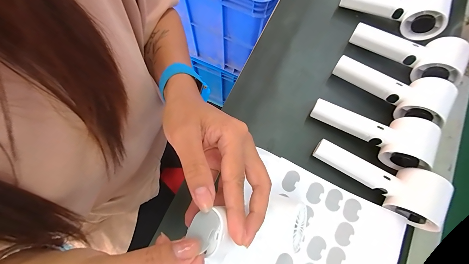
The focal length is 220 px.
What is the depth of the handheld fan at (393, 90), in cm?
32.5
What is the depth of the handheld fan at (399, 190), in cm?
28.6
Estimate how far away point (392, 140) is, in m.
0.280
